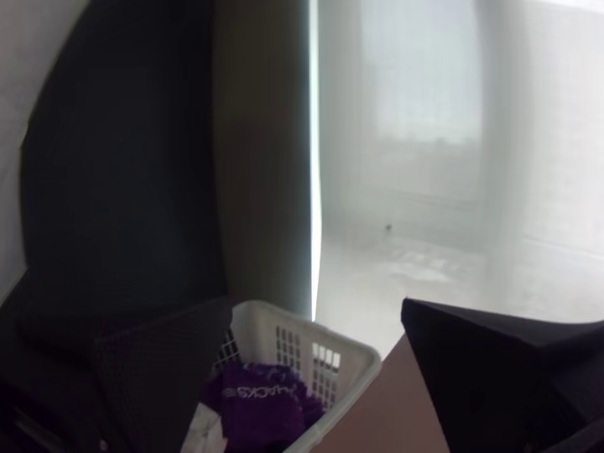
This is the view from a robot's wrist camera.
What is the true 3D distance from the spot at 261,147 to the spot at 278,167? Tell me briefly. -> Roughly 11 cm in a straight line.
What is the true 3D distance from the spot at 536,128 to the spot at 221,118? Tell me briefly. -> Roughly 113 cm in a straight line.
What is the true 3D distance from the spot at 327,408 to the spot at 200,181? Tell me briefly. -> Roughly 102 cm in a straight line.
